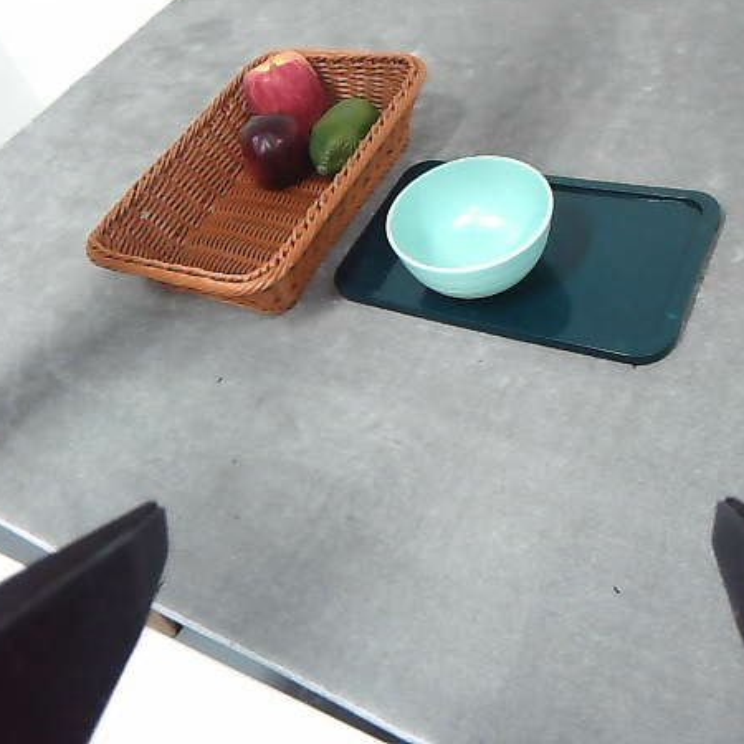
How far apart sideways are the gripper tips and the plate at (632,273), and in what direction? Right 13.7 cm
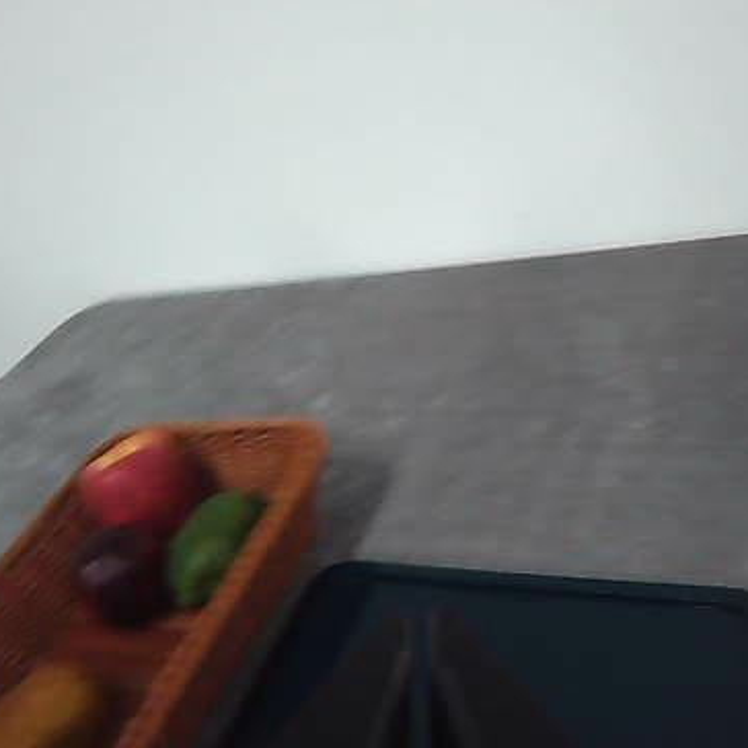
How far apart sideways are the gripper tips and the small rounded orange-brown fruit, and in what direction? Left 19.2 cm
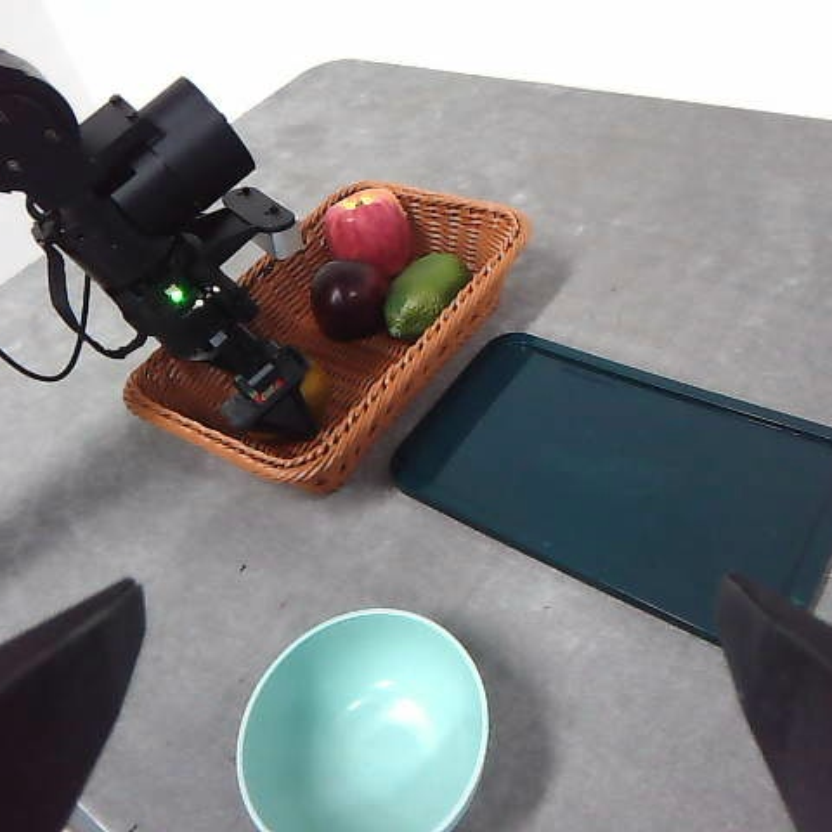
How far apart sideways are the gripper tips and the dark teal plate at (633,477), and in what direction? Right 12.8 cm
